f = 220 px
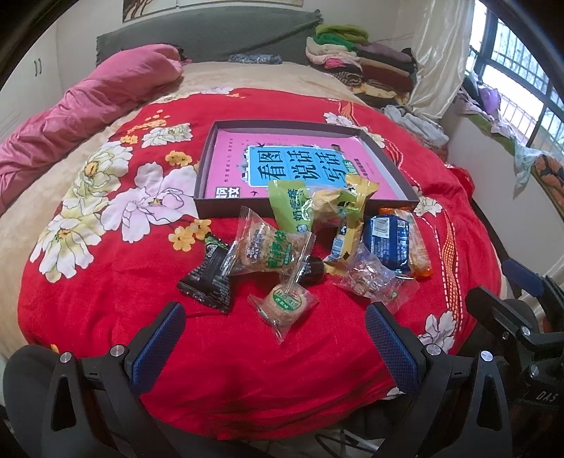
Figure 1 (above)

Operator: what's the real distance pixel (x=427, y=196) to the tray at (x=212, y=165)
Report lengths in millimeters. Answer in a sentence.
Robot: distance from pixel (x=427, y=196) to the tray at (x=212, y=165) is roughly 394 mm
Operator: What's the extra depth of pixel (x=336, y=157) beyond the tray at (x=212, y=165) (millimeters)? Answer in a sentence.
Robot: The depth offset of pixel (x=336, y=157) relative to the tray at (x=212, y=165) is 53 mm.
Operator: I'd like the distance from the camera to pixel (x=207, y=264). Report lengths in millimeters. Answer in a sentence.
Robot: Along the camera's viewing axis, pixel (x=207, y=264) is 183 mm out.
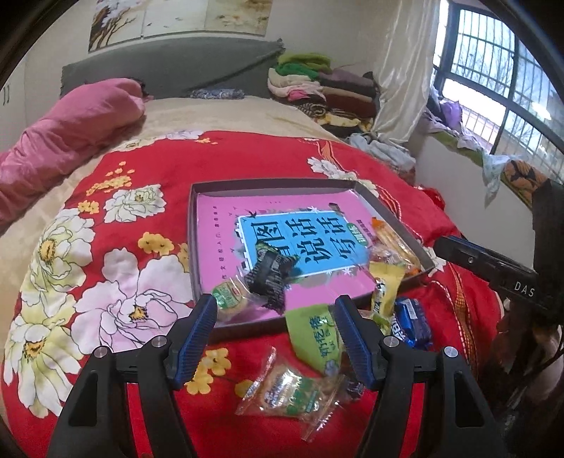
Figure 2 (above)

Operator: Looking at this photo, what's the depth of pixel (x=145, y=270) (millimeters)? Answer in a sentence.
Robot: The camera sees pixel (x=145, y=270) at a depth of 208 mm.
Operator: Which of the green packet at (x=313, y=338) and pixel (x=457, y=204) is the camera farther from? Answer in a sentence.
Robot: Comparing how far the green packet at (x=313, y=338) and pixel (x=457, y=204) are from the camera, the farther is pixel (x=457, y=204).
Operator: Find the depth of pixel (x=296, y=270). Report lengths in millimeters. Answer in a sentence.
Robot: From where the picture was taken, pixel (x=296, y=270) is about 245 mm away.
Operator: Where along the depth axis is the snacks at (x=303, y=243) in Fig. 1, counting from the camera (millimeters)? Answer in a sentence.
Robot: The distance between the lens and the snacks at (x=303, y=243) in Fig. 1 is 205 mm.
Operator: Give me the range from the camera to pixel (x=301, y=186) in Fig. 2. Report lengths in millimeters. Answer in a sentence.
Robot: Pixel (x=301, y=186) in Fig. 2 is at a depth of 363 mm.
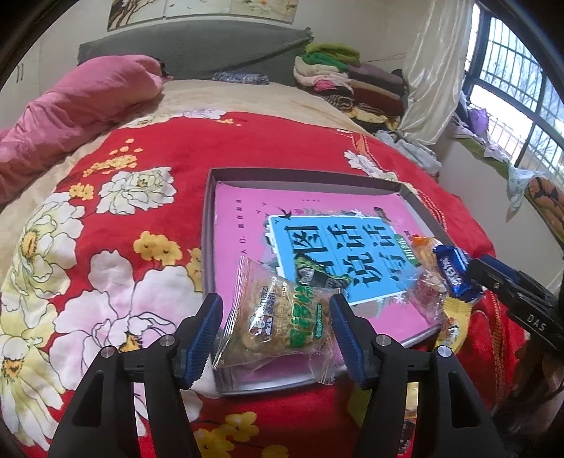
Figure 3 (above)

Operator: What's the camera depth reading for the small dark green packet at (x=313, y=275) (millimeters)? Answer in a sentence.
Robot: Along the camera's viewing axis, the small dark green packet at (x=313, y=275) is 153 mm out.
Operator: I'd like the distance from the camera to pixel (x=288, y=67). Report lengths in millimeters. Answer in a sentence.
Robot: The estimated depth of pixel (x=288, y=67) from the camera is 1448 mm.
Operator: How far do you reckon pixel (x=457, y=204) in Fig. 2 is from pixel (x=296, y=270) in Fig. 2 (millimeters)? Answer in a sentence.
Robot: distance from pixel (x=457, y=204) in Fig. 2 to pixel (x=296, y=270) in Fig. 2 is roughly 1706 mm
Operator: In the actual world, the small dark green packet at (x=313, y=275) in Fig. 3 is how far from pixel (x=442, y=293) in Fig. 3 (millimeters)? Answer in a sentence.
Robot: The distance separating the small dark green packet at (x=313, y=275) in Fig. 3 and pixel (x=442, y=293) in Fig. 3 is roughly 134 mm.
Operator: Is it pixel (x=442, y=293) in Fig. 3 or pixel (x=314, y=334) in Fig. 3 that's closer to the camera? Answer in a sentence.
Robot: Comparing pixel (x=442, y=293) in Fig. 3 and pixel (x=314, y=334) in Fig. 3, the smaller distance from the camera belongs to pixel (x=314, y=334) in Fig. 3.
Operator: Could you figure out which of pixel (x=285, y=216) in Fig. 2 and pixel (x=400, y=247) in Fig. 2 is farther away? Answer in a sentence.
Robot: Comparing pixel (x=285, y=216) in Fig. 2 with pixel (x=400, y=247) in Fig. 2, the object at greater depth is pixel (x=285, y=216) in Fig. 2.
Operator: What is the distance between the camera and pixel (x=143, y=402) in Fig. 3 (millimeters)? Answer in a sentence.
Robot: The photo places pixel (x=143, y=402) in Fig. 3 at a depth of 84 mm.
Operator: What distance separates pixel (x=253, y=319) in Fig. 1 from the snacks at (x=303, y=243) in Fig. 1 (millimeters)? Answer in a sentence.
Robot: The distance from pixel (x=253, y=319) in Fig. 1 to the snacks at (x=303, y=243) in Fig. 1 is 84 mm.
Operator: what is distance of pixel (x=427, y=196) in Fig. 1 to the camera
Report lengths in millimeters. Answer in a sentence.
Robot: Seen from the camera, pixel (x=427, y=196) in Fig. 1 lies at a depth of 348 mm.
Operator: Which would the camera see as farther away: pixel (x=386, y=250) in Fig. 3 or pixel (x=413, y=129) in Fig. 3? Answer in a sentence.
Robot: Between pixel (x=386, y=250) in Fig. 3 and pixel (x=413, y=129) in Fig. 3, the object deeper in the scene is pixel (x=413, y=129) in Fig. 3.
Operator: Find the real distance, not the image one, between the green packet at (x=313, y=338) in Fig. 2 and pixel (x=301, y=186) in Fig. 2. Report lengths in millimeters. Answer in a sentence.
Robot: The distance from the green packet at (x=313, y=338) in Fig. 2 to pixel (x=301, y=186) in Fig. 2 is 265 mm.
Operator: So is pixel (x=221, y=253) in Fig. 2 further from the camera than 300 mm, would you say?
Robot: no
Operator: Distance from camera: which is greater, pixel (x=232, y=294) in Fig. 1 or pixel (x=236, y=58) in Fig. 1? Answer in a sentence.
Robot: Between pixel (x=232, y=294) in Fig. 1 and pixel (x=236, y=58) in Fig. 1, the greater distance from the camera belongs to pixel (x=236, y=58) in Fig. 1.
